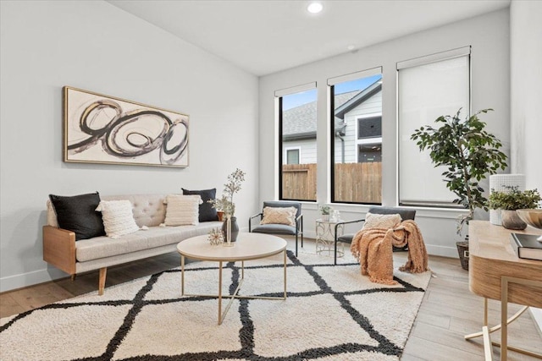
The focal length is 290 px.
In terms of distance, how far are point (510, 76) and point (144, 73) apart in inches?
182

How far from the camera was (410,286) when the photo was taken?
9.27 ft

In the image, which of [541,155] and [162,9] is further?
[162,9]

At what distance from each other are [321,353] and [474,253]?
109cm

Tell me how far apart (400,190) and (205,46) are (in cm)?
379

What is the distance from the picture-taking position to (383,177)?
4395mm

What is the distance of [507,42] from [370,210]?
2632 millimetres

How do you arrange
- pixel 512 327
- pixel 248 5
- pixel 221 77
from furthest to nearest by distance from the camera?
pixel 221 77 → pixel 248 5 → pixel 512 327

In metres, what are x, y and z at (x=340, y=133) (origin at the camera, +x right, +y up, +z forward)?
(1.24, 0.84, 5.05)

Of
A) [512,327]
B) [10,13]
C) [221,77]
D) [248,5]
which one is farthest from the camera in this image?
[221,77]

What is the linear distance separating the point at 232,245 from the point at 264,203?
2182 millimetres

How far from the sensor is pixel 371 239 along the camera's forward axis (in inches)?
122

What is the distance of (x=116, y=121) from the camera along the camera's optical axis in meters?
3.50

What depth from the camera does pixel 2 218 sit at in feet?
8.89

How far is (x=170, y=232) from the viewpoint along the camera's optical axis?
322 centimetres

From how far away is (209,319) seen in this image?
2.14m

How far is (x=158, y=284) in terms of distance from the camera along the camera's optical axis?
9.39ft

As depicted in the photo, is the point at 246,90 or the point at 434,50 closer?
the point at 434,50

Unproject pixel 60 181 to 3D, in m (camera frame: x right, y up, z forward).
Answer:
(-2.26, -0.01, 3.07)

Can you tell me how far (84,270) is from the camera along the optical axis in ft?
8.36

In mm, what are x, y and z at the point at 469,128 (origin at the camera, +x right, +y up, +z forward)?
(2410, 627, 3463)

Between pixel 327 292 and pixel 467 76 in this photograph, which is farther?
pixel 467 76

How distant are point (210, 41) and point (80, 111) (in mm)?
2173
